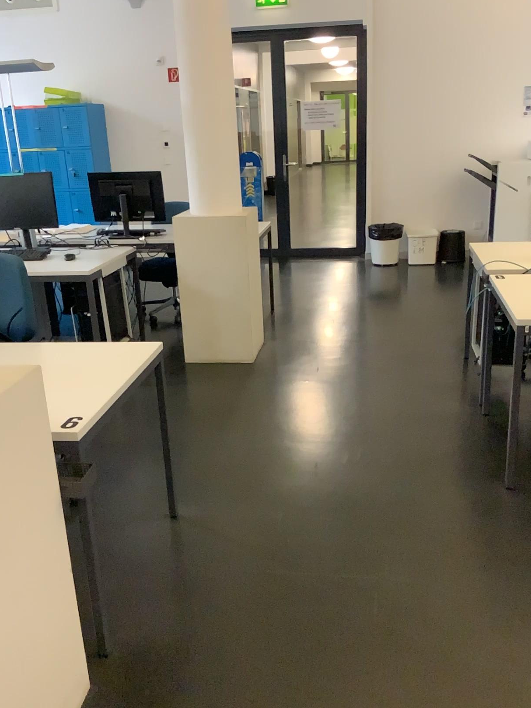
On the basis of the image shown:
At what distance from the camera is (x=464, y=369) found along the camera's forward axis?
4138 mm

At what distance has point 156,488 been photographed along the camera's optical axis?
303cm

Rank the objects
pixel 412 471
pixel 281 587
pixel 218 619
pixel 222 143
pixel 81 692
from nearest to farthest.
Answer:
pixel 81 692, pixel 218 619, pixel 281 587, pixel 412 471, pixel 222 143

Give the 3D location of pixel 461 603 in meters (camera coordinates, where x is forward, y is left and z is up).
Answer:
(2.22, -0.62, -0.79)

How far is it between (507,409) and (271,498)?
41.6 inches

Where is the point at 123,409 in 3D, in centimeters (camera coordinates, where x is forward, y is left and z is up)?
(390, 79, -31)

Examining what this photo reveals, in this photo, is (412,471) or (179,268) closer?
(412,471)

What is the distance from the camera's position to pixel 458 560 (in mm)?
2433

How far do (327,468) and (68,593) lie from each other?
150cm

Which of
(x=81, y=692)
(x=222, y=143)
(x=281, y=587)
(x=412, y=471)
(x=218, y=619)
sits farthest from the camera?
(x=222, y=143)

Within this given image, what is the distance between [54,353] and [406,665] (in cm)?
152

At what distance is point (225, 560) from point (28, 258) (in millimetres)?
2507

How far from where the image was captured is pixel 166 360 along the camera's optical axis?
452 cm

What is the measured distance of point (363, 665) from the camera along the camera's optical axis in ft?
6.51

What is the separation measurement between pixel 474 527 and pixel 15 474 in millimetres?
1753

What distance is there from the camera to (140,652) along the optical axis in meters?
2.07

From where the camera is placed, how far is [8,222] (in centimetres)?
462

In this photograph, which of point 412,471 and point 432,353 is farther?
point 432,353

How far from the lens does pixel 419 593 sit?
228cm

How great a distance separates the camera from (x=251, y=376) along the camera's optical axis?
4302mm

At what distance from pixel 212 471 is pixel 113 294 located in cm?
184

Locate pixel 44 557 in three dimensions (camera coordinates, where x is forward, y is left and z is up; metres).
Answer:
(1.71, 0.54, -0.49)
